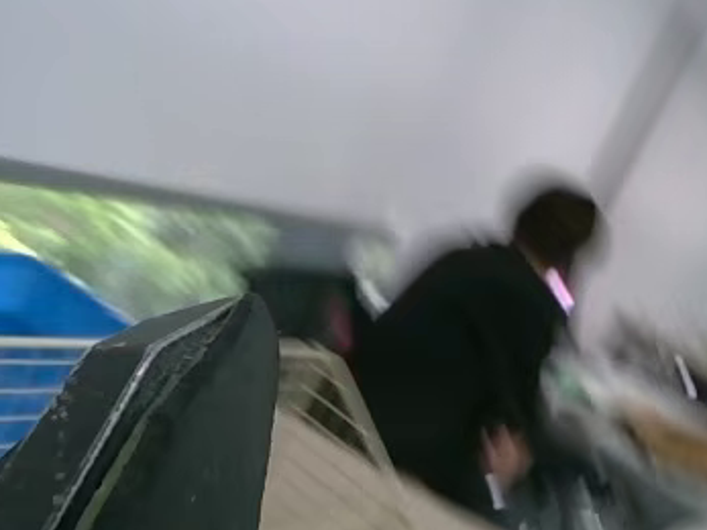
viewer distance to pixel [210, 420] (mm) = 78
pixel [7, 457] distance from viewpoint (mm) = 68
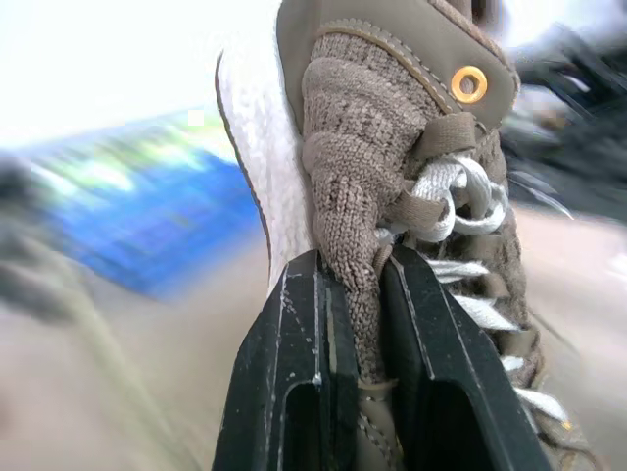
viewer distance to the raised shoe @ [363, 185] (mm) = 83
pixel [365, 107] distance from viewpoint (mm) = 89
